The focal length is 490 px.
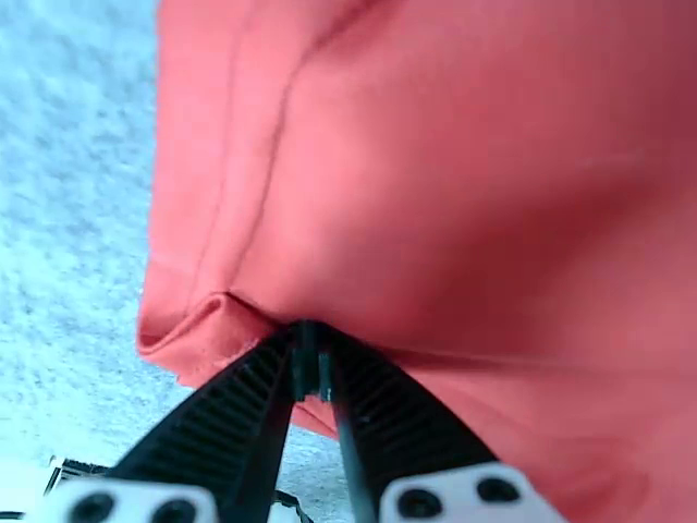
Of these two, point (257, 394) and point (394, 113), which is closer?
point (394, 113)

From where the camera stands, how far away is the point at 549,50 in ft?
0.219

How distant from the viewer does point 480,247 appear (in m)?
0.097

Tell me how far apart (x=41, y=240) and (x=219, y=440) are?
64 millimetres

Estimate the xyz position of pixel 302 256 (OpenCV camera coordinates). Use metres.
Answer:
(-0.007, 0.000, 0.104)

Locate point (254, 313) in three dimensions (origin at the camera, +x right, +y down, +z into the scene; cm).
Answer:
(-2.0, 1.4, 12.3)

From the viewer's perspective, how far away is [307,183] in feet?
0.299

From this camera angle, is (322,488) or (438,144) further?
(322,488)

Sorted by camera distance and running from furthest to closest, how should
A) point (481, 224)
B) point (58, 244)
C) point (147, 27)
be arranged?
point (58, 244) > point (481, 224) > point (147, 27)

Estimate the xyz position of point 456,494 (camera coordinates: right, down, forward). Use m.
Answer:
(0.018, 0.035, 0.073)

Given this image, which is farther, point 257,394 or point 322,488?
point 322,488

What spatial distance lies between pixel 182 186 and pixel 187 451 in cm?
4.8

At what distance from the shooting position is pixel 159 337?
0.433ft

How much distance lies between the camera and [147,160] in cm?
9.1

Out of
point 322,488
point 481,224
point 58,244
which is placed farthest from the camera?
point 322,488

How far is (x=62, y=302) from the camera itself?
0.133m

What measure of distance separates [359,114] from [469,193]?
0.97 inches

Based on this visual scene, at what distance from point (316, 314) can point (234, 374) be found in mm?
25

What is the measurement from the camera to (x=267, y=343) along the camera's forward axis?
117mm

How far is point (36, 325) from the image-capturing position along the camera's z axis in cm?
14.4

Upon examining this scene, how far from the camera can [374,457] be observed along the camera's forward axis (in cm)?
8.4

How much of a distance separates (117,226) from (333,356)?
5.5 cm
